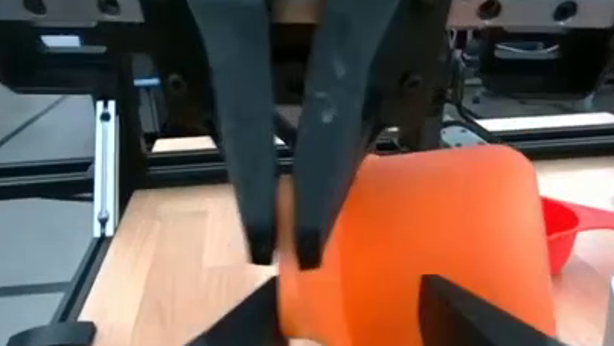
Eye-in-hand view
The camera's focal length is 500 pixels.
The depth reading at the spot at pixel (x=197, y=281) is 0.403m.
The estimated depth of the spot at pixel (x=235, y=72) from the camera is 0.096m.
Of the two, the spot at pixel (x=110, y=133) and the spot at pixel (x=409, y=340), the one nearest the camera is the spot at pixel (x=409, y=340).
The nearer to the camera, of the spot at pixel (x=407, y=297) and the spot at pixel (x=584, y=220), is the spot at pixel (x=407, y=297).
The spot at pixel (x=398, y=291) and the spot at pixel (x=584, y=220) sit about 0.350m from each other.
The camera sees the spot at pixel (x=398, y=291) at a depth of 0.106m.
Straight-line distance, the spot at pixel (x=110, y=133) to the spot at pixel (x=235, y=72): 0.464m.
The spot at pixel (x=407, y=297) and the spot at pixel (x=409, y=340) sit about 0.010m from each other.
